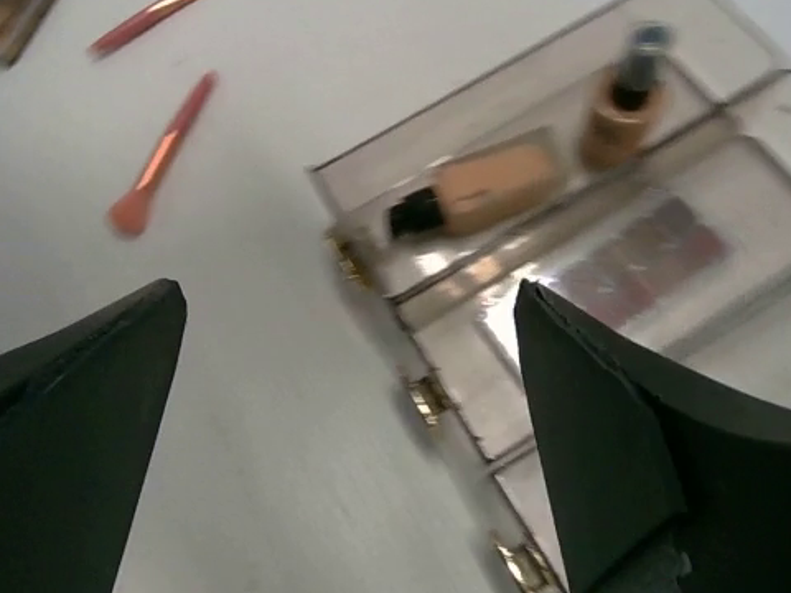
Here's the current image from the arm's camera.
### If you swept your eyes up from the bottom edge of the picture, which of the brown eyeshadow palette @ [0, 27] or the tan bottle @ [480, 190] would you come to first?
The tan bottle

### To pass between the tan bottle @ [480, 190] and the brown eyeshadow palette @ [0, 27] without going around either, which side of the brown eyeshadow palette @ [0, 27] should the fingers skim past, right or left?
Right

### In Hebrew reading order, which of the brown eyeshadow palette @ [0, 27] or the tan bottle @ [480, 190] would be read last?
The brown eyeshadow palette

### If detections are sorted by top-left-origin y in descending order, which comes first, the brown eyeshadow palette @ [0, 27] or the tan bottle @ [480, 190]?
The tan bottle

